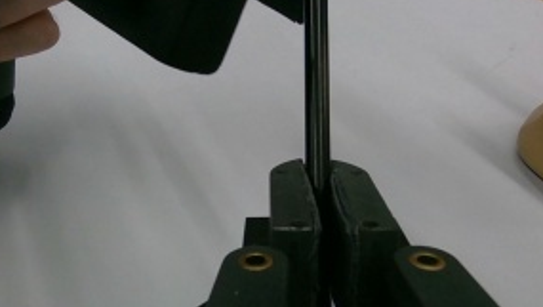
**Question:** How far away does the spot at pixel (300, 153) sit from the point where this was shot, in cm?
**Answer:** 25.7 centimetres from the camera.

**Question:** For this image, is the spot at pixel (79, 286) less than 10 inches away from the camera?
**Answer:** Yes.

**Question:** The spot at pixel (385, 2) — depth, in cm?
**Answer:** It's 39.6 centimetres away.

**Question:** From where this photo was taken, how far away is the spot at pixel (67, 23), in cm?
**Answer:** The depth is 36.8 centimetres.

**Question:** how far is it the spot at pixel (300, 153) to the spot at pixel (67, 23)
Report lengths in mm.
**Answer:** Best guess: 252 millimetres.

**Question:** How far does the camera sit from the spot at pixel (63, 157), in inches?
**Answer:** 10.0 inches.

